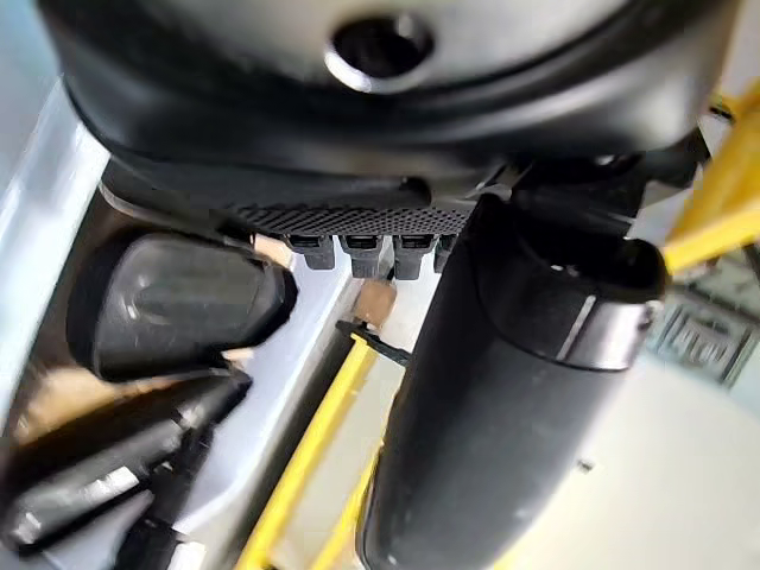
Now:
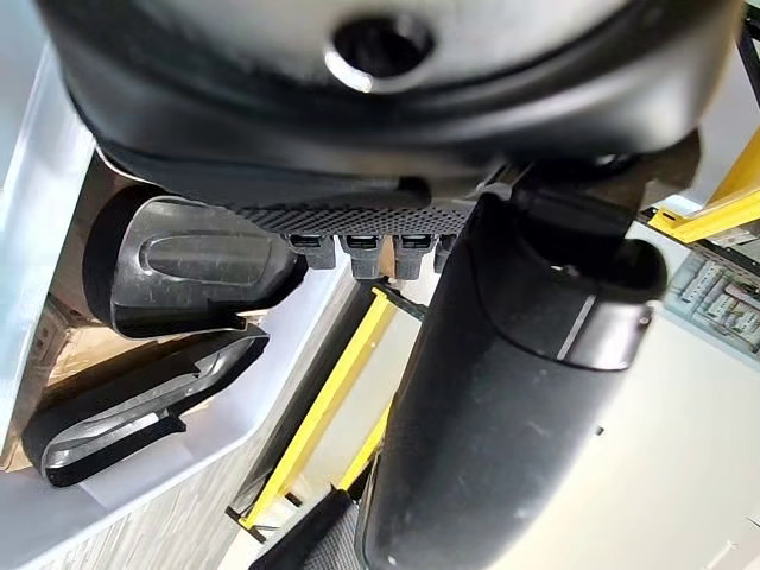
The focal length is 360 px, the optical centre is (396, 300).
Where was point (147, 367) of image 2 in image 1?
[124, 418]
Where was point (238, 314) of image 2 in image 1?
[223, 354]
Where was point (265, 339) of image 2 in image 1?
[247, 384]
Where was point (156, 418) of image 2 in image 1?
[131, 475]
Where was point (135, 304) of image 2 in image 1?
[120, 347]
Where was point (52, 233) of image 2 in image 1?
[47, 270]
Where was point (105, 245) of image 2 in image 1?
[92, 287]
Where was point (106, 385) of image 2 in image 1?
[79, 438]
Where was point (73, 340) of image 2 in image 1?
[47, 389]
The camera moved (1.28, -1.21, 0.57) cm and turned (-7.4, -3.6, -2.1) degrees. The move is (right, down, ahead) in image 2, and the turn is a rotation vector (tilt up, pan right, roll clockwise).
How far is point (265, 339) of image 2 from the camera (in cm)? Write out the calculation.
Same point in image 1: (247, 384)
Lens distortion: small
Corrected for the turn = (247, 384) rotated by (7.4, 3.6, 2.1) degrees = (274, 330)
Parallax in x = 274 - 265 = 9 px, too small to triangulate
Depth ≈ 58.1 cm
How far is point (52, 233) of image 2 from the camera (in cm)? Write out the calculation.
Same point in image 1: (47, 270)
Lens distortion: small
Corrected for the turn = (47, 270) rotated by (7.4, 3.6, 2.1) degrees = (84, 213)
Parallax in x = 84 - 52 = 32 px
Pixels from centre = 84 - 396 = -312 px
Depth = (focal length · move right - pixels from centre · move ahead) / parallax = (360 · 1.28 - (-312) · 0.57) / 32 = (460.8 - (-177.84)) / 32 = 638.64 / 32 = 20.0 cm
